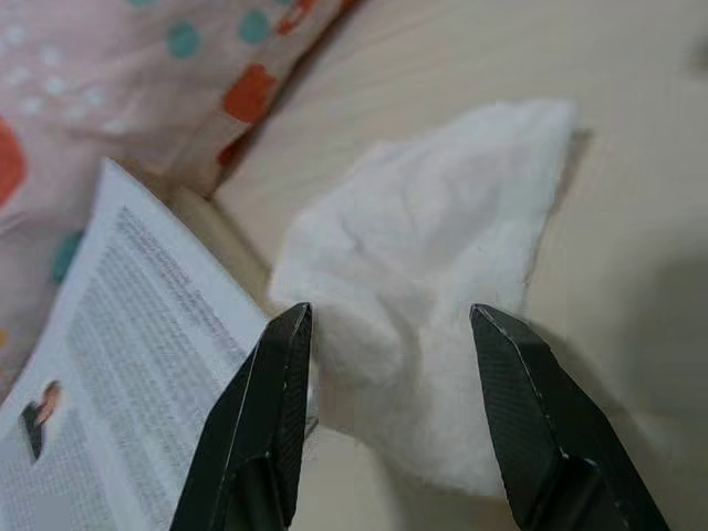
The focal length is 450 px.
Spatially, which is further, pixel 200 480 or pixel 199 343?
pixel 199 343

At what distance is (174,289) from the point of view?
0.17 metres

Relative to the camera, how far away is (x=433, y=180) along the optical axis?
0.13 meters

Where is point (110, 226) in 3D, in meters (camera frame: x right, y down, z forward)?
(-0.110, -0.015, 0.201)

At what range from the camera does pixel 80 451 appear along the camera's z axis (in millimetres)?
181

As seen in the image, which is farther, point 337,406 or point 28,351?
point 28,351

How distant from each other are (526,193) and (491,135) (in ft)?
0.06

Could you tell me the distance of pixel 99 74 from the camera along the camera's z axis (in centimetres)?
18.6

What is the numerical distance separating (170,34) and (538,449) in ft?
0.65

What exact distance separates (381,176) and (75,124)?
0.14 meters

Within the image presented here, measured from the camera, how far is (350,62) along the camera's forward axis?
0.20 m

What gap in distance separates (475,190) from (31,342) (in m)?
0.22

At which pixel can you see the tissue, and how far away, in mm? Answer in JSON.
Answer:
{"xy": [431, 300], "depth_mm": 118}

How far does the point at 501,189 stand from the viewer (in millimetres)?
122

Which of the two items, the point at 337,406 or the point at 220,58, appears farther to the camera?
the point at 220,58

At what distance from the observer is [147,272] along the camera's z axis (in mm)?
187

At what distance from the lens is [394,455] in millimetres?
106

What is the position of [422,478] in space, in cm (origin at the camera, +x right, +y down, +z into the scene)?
(1.6, 5.1, 10.4)
